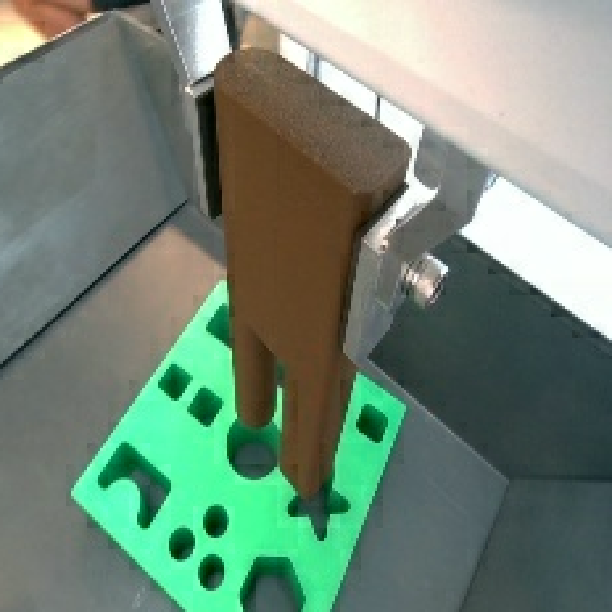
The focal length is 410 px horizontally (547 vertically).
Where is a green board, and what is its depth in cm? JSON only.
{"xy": [175, 484], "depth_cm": 37.1}
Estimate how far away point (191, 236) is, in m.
0.576
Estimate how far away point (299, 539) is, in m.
0.352
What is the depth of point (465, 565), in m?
0.393
